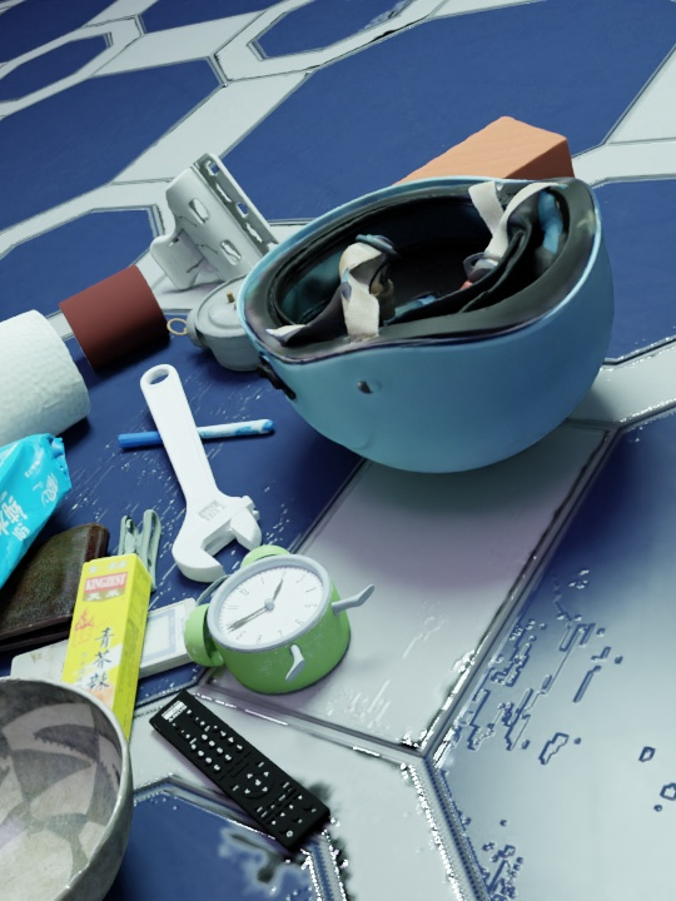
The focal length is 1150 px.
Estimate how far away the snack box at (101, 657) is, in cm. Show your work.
Edge pixels: (135, 554), (112, 712)
Actual size parallel to the image plane ≈ 10.1 cm
Apparent size = √((135 - 112)² + (712 - 554)²) = 160 px
Distance = focal length × actual size / apparent size = 1150 × 10.1 / 160 = 72.6 cm
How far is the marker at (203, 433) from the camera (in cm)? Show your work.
Edge pixels: (117, 442), (274, 426)
Actual size parallel to the image plane ≈ 12.8 cm
Apparent size = √((274 - 117)² + (442 - 426)²) = 158 px
Distance = focal length × actual size / apparent size = 1150 × 12.8 / 158 = 93.2 cm
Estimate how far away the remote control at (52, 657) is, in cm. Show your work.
Edge pixels: (11, 670), (195, 608)
Actual size parallel to the image plane ≈ 12.8 cm
Apparent size = √((195 - 11)² + (670 - 608)²) = 194 px
Distance = focal length × actual size / apparent size = 1150 × 12.8 / 194 = 75.9 cm
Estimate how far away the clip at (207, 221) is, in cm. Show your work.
Edge pixels: (172, 180), (244, 275)
Actual size parallel to the image plane ≈ 11.6 cm
Apparent size = √((244 - 172)² + (275 - 180)²) = 119 px
Distance = focal length × actual size / apparent size = 1150 × 11.6 / 119 = 112.1 cm
